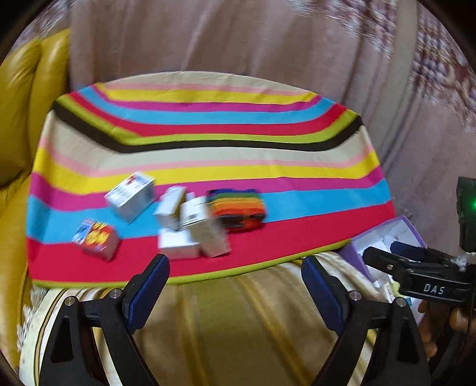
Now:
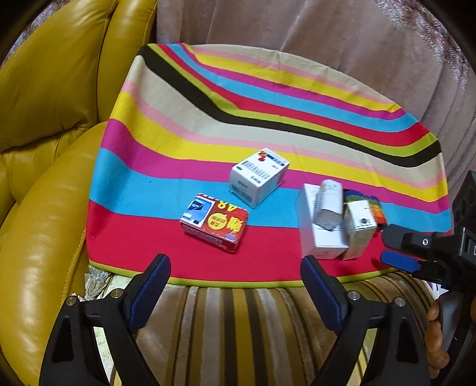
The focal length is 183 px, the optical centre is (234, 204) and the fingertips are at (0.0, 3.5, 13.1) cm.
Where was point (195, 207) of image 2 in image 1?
[80, 230]
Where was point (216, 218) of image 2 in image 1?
[90, 236]
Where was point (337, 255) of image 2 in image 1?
[196, 253]
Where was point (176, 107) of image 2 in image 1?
[82, 151]
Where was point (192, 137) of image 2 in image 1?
[94, 173]
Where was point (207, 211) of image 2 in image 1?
[86, 232]
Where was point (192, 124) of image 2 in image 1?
[95, 162]
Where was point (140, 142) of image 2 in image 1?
[55, 186]
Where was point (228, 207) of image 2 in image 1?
[100, 226]
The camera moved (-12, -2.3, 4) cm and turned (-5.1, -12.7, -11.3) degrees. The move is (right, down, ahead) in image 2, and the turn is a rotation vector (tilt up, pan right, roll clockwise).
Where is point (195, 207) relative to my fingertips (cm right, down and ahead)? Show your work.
Match in image 1: (80, 230)
Lens distortion: too large to triangulate
Estimated depth ≈ 17.6 cm
Right of the camera = (x - centre x) * depth / focal length = (195 - 234) * 17.6 / 183 = -3.8 cm
Down from the camera = (y - centre y) * depth / focal length = (207 - 204) * 17.6 / 183 = 0.3 cm
Offset = (right, down, depth) - fingertips = (-3.8, 0.3, 17.6) - (0.0, 3.5, 13.1) = (-3.8, -3.2, 4.5) cm
Would closing now pinch that exact spot? no
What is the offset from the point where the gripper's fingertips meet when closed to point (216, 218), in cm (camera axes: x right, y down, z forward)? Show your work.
Match in image 1: (90, 236)
Lens distortion: too large to triangulate
Estimated depth ≈ 17.0 cm
Right of the camera = (x - centre x) * depth / focal length = (216 - 234) * 17.0 / 183 = -1.7 cm
Down from the camera = (y - centre y) * depth / focal length = (218 - 204) * 17.0 / 183 = 1.3 cm
Offset = (right, down, depth) - fingertips = (-1.7, 1.3, 17.0) - (0.0, 3.5, 13.1) = (-1.7, -2.2, 3.9) cm
Would closing now pinch that exact spot? no
